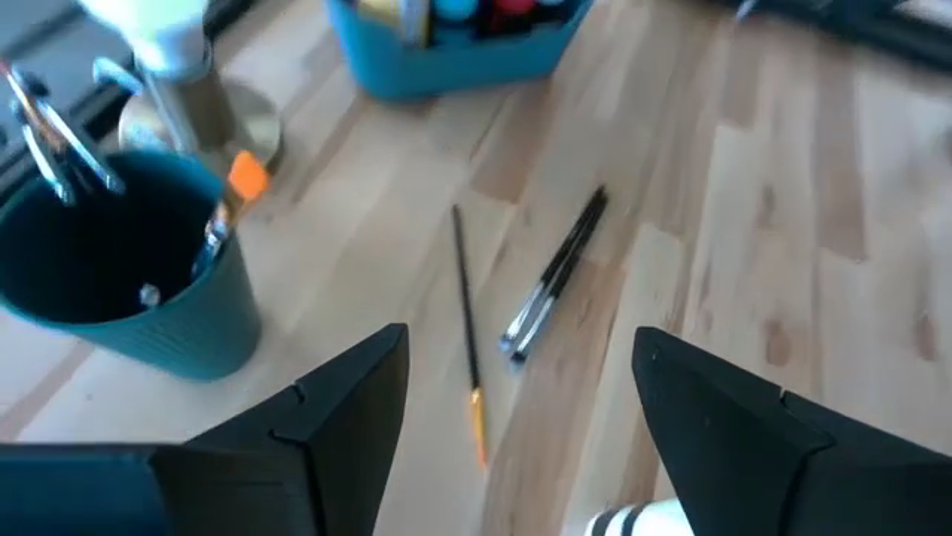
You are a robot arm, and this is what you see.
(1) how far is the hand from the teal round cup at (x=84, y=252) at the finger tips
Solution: ~20.4 centimetres.
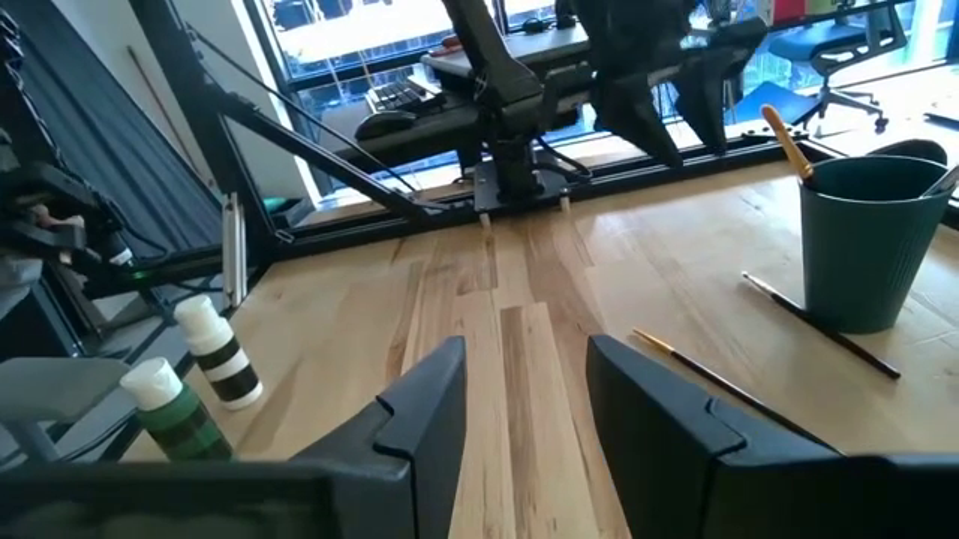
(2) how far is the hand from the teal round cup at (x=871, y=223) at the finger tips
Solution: ~29.5 centimetres.
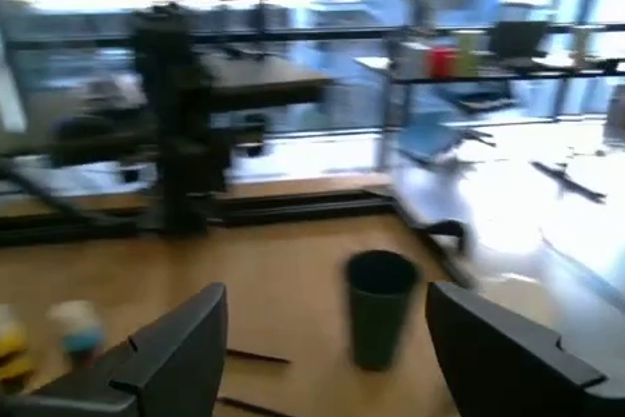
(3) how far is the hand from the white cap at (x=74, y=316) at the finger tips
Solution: ~34.6 centimetres.
